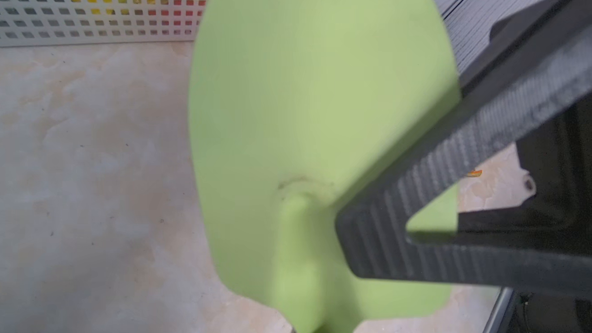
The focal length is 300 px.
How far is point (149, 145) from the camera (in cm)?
26.0
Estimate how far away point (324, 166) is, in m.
0.064
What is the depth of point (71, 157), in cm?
23.4
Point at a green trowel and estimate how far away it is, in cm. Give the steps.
Location: (322, 74)
Edge pixels: (189, 117), (426, 128)
Span in pixels = √((426 − 189)² + (128 − 117)²) = 237 px
Real span ≈ 5.0 cm
Distance from the camera = focal length × real span / span in pixels = 300 × 5.0 / 237 = 6.3 cm
